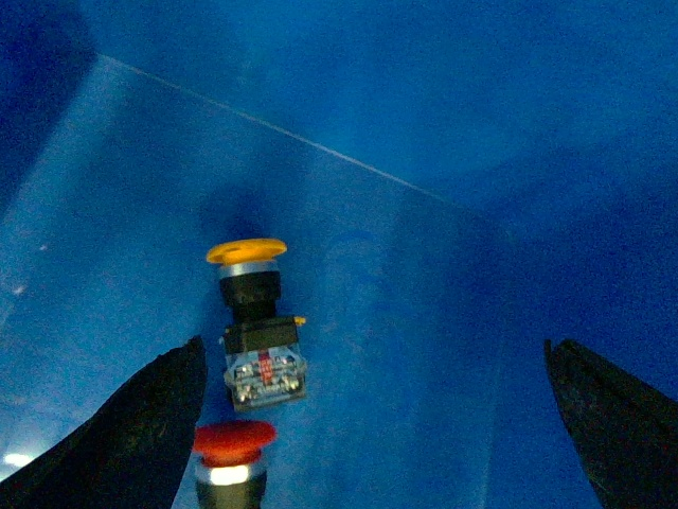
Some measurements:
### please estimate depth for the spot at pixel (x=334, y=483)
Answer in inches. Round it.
about 8 in

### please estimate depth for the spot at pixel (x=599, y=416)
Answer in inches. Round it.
about 3 in

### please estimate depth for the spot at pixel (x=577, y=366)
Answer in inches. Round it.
about 3 in

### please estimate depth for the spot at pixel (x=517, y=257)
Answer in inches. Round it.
about 11 in

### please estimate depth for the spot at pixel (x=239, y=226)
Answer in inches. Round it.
about 9 in

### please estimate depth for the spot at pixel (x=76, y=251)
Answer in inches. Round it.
about 8 in

